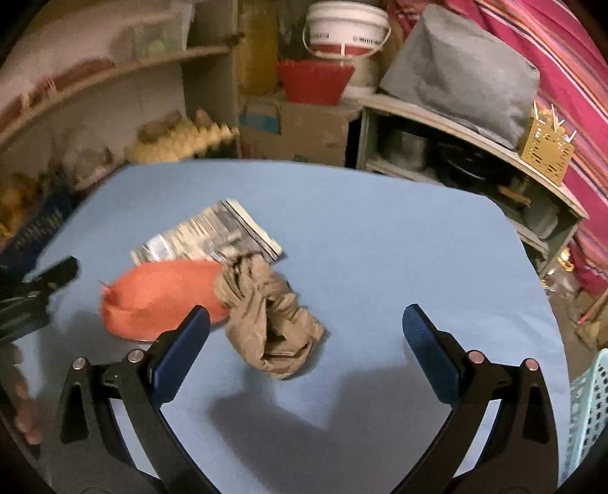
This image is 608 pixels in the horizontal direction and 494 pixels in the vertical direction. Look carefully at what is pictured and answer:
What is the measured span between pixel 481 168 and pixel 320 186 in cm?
58.4

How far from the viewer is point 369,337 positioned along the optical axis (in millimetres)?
159

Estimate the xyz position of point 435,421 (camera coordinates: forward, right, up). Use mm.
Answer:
(107, 91, -124)

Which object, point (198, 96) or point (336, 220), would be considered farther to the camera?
point (198, 96)

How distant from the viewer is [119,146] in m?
0.523

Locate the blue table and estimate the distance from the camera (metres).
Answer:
(380, 236), 0.234 metres

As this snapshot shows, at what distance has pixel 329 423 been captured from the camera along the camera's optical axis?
11.5 cm

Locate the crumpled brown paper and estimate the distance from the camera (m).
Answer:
(272, 323), 0.134 m

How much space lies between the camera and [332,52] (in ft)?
1.929

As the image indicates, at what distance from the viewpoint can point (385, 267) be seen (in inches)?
8.10

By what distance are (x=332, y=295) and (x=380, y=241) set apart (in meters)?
0.083

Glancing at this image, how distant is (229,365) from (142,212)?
0.770 feet

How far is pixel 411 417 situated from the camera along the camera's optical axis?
113 mm

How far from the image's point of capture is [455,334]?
0.508 feet

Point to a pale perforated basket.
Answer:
(591,410)

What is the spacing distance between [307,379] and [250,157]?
0.687 meters

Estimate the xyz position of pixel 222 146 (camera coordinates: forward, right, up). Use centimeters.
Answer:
(61.9, -23.7, 28.0)

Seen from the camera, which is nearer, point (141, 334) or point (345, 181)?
point (141, 334)

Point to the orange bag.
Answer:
[159, 300]

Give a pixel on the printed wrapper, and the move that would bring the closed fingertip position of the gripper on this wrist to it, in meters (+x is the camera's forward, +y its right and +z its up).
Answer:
(213, 236), offset (0.073, -0.083, 0.042)

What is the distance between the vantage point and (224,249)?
198 mm

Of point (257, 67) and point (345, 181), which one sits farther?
point (257, 67)
